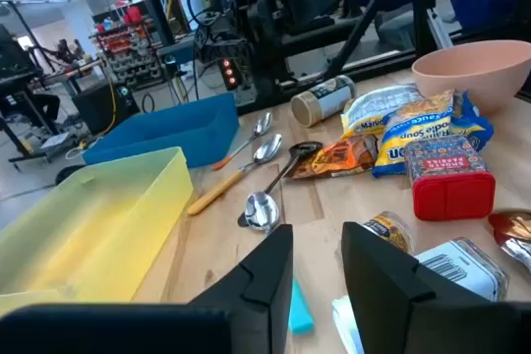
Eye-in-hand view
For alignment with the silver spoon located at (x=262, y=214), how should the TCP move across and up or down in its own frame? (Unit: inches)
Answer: Left: 1.6 in / down: 4.1 in
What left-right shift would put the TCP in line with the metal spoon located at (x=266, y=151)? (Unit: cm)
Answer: Left: 4.4 cm
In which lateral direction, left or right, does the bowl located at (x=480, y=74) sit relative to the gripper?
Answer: Right
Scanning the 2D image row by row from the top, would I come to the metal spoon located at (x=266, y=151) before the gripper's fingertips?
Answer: Yes
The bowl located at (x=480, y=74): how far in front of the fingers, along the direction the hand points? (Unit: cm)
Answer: 30.1 cm
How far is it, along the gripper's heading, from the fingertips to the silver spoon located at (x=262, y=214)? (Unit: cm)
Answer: 22.7 cm
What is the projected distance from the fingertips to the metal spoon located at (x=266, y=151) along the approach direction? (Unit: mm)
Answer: 385 mm
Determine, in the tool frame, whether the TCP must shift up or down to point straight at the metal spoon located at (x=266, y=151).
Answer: Down
